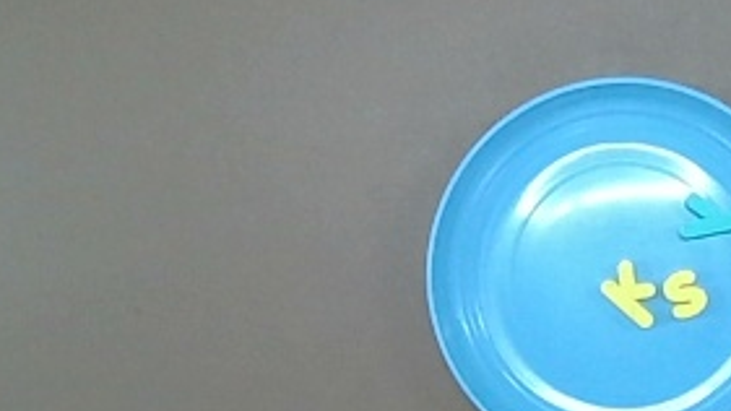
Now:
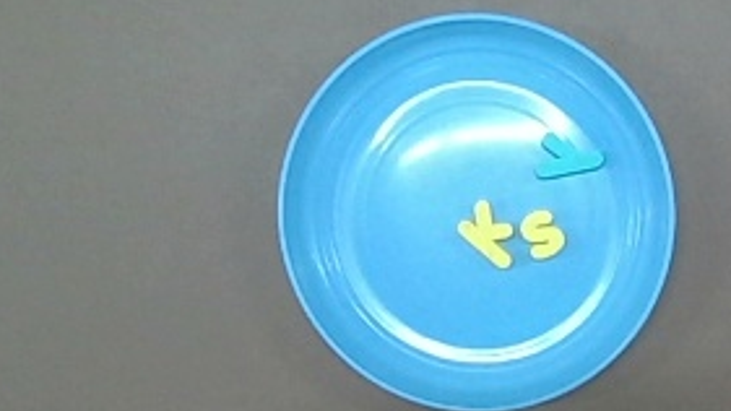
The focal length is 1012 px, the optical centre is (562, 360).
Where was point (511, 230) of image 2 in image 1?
[653, 289]
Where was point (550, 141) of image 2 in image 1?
[694, 202]
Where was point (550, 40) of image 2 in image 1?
[697, 102]
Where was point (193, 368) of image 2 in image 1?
out of view
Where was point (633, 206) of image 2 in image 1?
out of view
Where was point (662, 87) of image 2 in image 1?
out of view
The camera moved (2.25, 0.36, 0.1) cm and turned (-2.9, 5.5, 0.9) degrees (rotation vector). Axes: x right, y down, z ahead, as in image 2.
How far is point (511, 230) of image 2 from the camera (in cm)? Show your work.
Match in image 1: (653, 289)
Lens distortion: small
Without the rotation = (653, 289) rotated by (2.9, -5.5, -0.9) degrees = (554, 237)
Shift in x = 554 - 511 = 43 px
Pixels from centre = 554 - 562 = -8 px
Depth = (focal length · move right - pixels from centre · move ahead) / shift = (1012 · 2.25 - (-8) · 0.1) / 43 = (2277 - (-0.8)) / 43 = 2277.8 / 43 = 53.0 cm
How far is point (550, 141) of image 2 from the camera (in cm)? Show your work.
Match in image 1: (694, 202)
Lens distortion: small
Without the rotation = (694, 202) rotated by (2.9, -5.5, -0.9) degrees = (594, 149)
Shift in x = 594 - 550 = 44 px
Pixels from centre = 594 - 562 = 32 px
Depth = (focal length · move right - pixels from centre · move ahead) / shift = (1012 · 2.25 - 32 · 0.1) / 44 = (2277 - 3.2) / 44 = 2273.8 / 44 = 51.7 cm
